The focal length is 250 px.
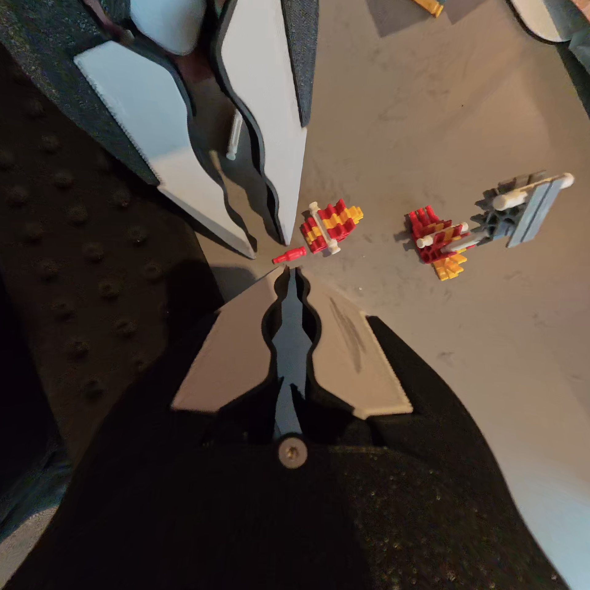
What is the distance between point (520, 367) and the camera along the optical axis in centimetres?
16.7

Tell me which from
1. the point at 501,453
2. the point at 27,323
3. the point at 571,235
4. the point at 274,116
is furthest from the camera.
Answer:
the point at 571,235

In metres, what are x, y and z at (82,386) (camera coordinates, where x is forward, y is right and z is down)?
(0.125, -0.108, 0.046)

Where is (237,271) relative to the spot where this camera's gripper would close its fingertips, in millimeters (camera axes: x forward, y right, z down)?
(5, -37, 0)

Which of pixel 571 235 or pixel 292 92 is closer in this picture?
pixel 292 92

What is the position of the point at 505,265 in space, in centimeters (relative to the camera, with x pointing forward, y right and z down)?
(17.4, 14.8, -2.1)

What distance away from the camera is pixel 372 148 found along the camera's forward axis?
17.5cm

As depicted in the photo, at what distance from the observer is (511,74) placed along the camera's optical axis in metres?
0.19

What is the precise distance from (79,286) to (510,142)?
0.30 meters

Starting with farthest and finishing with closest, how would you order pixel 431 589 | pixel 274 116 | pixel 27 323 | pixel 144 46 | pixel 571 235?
1. pixel 571 235
2. pixel 27 323
3. pixel 274 116
4. pixel 144 46
5. pixel 431 589

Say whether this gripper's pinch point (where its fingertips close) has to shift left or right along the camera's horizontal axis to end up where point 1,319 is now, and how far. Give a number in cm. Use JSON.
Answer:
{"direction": "left", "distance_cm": 15.3}

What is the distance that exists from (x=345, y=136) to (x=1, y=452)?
0.944 feet

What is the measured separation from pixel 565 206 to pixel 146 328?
296 mm

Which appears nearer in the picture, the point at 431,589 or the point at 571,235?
the point at 431,589

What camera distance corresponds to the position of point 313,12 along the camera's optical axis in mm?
85

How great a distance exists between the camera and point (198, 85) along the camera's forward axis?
6.61 inches

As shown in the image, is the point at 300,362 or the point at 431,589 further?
the point at 300,362

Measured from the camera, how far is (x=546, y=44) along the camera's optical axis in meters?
0.20

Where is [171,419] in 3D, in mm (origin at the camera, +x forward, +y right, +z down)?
(61, -30, 31)

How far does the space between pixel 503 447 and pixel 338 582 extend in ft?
0.61

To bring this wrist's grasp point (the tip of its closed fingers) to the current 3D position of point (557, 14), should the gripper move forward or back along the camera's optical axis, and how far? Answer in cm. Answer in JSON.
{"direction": "forward", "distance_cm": 4.3}

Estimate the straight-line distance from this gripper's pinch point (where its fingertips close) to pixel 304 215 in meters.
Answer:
0.04

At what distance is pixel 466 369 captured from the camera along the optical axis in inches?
6.46

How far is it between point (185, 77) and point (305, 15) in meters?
0.06

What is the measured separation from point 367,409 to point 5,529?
381 mm

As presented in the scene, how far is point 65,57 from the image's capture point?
0.07m

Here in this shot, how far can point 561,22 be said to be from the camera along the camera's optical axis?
0.20 m
